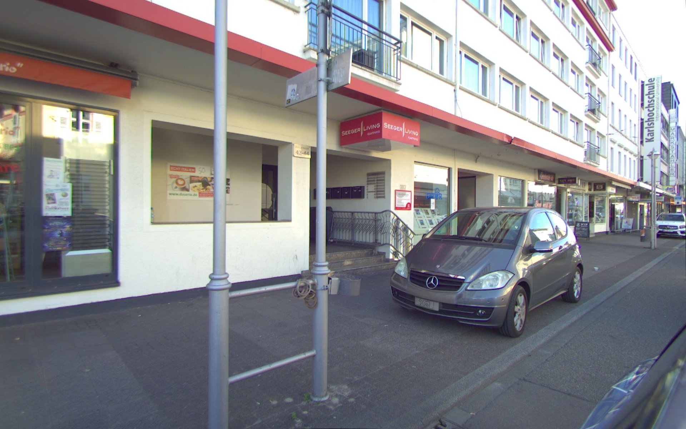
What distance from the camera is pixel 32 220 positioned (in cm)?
440

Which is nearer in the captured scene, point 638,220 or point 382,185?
point 382,185

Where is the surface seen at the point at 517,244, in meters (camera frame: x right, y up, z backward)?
(2.32, -0.42, -4.58)

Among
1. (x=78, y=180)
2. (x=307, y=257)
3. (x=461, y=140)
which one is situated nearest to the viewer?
(x=78, y=180)

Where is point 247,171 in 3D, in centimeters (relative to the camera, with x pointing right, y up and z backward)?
(-438, 183, -1716)

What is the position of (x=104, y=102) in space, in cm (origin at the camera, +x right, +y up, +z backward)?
(-323, 143, -489)

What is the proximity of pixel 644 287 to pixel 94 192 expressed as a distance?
1007 centimetres

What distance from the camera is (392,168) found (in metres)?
9.08

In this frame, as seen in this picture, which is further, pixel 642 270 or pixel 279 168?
pixel 642 270

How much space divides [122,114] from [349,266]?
200 inches

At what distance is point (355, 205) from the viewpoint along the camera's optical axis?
9.99 meters

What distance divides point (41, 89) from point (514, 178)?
16076mm

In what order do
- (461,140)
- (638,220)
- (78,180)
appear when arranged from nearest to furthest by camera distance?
(78,180) → (461,140) → (638,220)

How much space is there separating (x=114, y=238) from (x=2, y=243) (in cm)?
131

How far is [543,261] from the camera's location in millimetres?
4808

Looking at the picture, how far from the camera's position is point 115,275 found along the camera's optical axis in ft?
16.4

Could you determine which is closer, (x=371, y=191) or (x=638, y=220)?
(x=371, y=191)

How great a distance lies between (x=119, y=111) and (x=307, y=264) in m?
4.08

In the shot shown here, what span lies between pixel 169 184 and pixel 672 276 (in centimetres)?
1176

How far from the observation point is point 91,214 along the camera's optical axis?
4962mm

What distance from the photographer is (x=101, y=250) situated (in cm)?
497

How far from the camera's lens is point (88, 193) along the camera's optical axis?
4921 mm

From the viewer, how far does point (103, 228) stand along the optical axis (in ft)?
16.6
